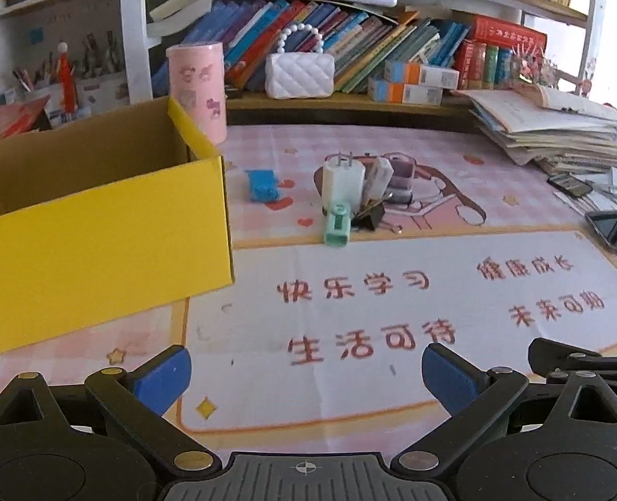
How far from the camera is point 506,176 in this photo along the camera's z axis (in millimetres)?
550

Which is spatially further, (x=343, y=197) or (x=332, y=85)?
(x=332, y=85)

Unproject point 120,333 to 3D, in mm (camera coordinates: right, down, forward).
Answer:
(-148, 65, 271)

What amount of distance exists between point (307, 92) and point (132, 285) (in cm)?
51.8

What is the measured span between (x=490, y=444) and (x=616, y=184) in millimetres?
727

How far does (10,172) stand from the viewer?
336 millimetres

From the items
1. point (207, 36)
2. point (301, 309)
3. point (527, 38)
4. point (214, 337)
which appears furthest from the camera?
point (527, 38)

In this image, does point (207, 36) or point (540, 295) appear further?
point (207, 36)

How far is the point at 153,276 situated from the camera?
0.278 metres

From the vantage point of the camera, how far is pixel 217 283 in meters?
0.315

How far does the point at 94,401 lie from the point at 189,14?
27.09 inches

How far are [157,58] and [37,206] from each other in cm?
55.0

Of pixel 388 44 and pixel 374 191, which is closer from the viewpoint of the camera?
pixel 374 191

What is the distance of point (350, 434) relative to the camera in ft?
0.720

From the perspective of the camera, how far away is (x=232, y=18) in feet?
2.028

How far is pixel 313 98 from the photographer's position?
2.209 feet

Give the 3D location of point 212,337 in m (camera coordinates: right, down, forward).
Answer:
(-0.072, 0.065, 0.277)

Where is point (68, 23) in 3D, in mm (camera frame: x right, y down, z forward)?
(-606, -576, 704)

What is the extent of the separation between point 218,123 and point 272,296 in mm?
356

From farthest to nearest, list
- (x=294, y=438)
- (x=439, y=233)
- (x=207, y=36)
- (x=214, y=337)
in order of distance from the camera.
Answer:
(x=207, y=36), (x=439, y=233), (x=214, y=337), (x=294, y=438)

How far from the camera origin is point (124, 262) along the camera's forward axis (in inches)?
10.20

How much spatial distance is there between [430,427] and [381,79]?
661mm

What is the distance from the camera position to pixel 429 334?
0.946ft
